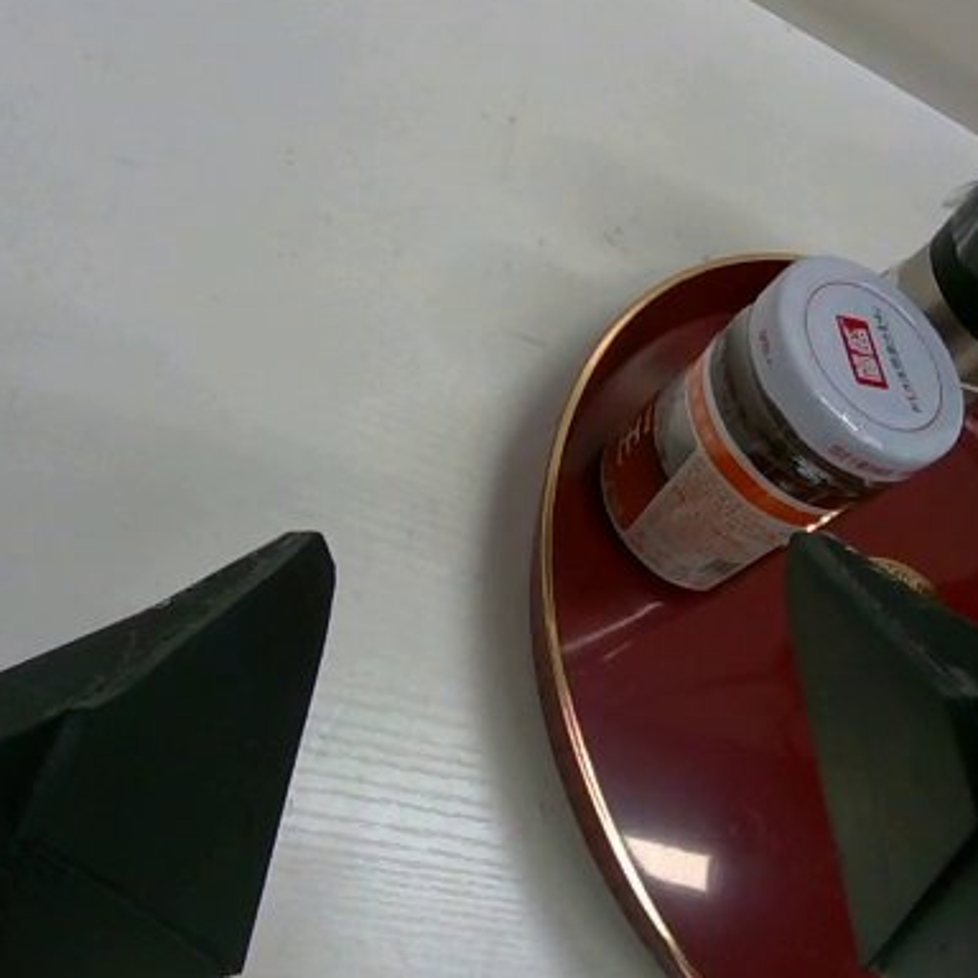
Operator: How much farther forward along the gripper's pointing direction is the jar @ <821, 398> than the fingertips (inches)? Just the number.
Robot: 2.9
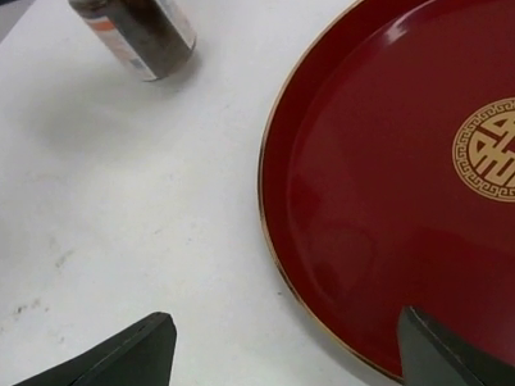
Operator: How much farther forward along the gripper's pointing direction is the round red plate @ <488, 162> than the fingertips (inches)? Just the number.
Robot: 5.7
